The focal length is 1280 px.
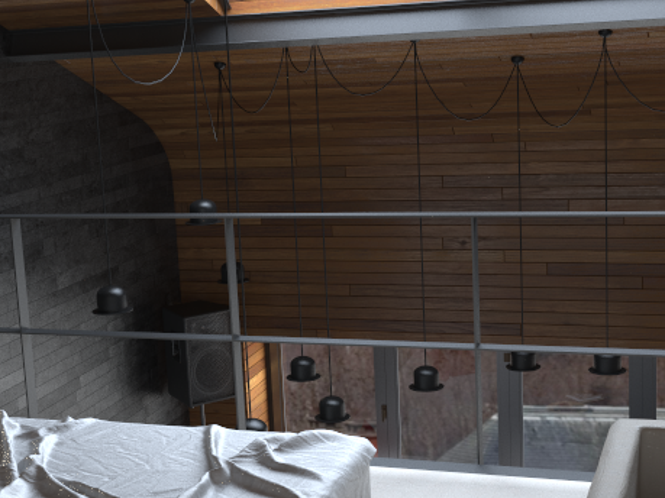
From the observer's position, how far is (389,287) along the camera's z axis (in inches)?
374

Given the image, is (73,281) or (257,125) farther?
(257,125)

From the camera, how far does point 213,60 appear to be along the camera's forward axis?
7.94 meters

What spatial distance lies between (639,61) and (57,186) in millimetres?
3629

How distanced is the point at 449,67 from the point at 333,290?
2.38 meters

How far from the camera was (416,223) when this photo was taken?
935 cm

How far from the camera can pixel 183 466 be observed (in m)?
2.88

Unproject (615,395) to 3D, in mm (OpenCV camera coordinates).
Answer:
(2068, 1084, 9643)

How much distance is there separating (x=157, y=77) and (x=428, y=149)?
2031 mm

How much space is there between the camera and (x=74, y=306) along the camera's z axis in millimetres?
8382

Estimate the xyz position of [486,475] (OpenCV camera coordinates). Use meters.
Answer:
(0.53, 0.80, 4.55)

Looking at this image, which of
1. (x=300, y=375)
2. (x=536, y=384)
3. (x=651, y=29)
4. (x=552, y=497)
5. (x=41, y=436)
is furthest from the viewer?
(x=536, y=384)

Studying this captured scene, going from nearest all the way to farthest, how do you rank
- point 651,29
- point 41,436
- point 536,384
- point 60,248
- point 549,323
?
point 41,436, point 651,29, point 60,248, point 549,323, point 536,384

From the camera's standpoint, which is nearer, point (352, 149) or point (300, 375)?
point (300, 375)

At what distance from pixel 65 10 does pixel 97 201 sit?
1790 millimetres

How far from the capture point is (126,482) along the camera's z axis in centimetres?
279

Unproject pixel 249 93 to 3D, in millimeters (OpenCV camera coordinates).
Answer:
(-554, -1038, 8576)

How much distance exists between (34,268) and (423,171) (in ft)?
9.63

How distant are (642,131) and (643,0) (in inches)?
86.5

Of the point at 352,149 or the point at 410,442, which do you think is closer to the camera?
the point at 352,149

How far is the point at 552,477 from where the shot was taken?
178 inches

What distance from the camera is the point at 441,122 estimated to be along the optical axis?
29.1 ft

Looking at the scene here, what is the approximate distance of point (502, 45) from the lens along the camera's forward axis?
293 inches
